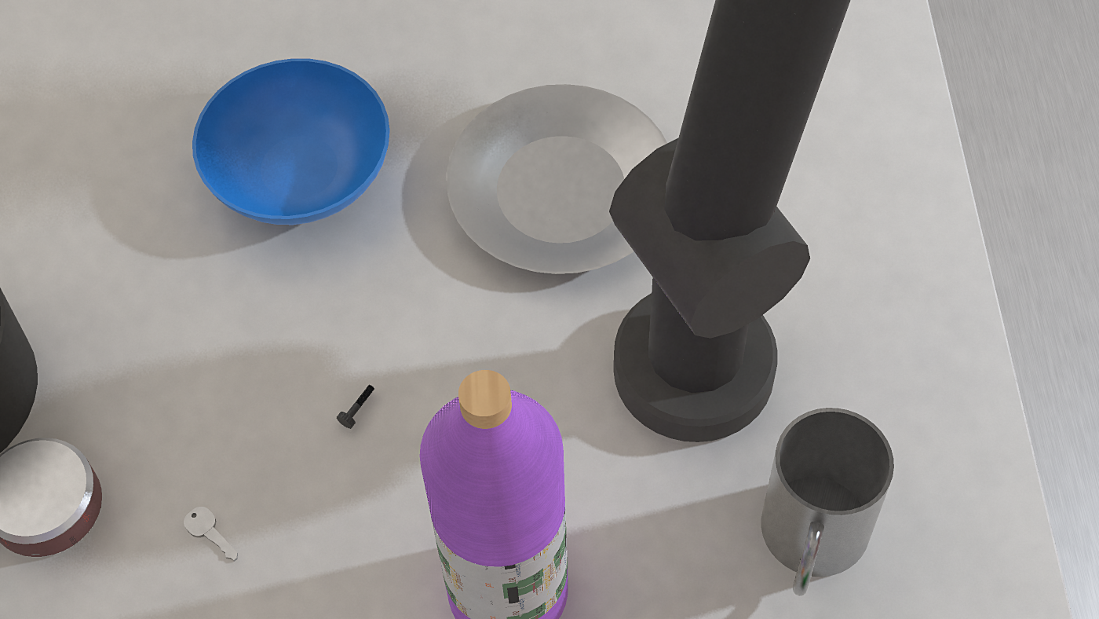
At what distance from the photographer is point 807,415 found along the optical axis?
1.176 metres

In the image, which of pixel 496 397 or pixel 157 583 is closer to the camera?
pixel 496 397

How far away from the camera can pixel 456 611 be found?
1202 millimetres

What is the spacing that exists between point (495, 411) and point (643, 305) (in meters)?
0.372

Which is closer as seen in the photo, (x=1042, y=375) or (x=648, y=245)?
(x=648, y=245)

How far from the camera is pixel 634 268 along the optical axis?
137.2cm

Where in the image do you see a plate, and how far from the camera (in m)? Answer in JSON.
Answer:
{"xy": [549, 176], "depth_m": 1.414}

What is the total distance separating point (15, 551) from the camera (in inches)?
49.26

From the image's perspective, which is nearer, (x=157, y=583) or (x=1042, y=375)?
(x=157, y=583)

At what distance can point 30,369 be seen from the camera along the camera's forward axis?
1312 millimetres

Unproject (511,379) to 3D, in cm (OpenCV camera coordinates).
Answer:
(-3.0, 5.4, 132.4)

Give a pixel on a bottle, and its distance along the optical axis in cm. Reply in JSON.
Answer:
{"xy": [498, 502], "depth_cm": 100.8}

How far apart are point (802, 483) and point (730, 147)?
34.4 cm

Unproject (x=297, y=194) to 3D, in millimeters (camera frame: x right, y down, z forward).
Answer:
(-210, -96, 1411)

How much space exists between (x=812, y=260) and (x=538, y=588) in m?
0.394

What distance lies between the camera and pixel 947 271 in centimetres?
136.4

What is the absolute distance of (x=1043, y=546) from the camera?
1.244 metres

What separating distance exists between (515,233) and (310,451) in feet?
0.808

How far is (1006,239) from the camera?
216.1 cm
